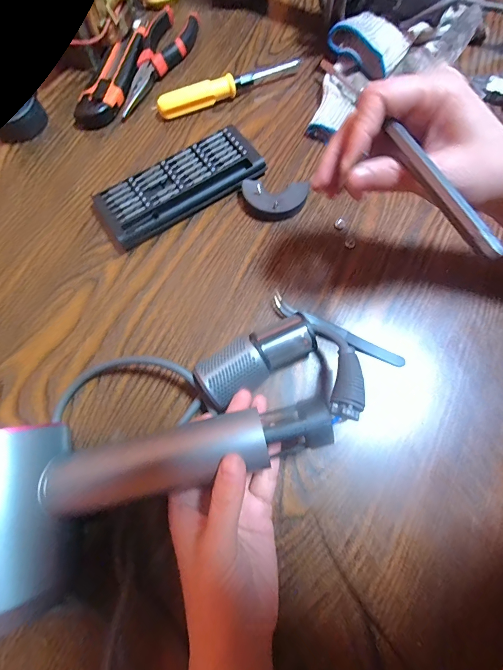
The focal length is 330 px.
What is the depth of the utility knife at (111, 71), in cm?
36.3
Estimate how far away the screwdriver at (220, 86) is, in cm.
35.5
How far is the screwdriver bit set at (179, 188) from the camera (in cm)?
31.4
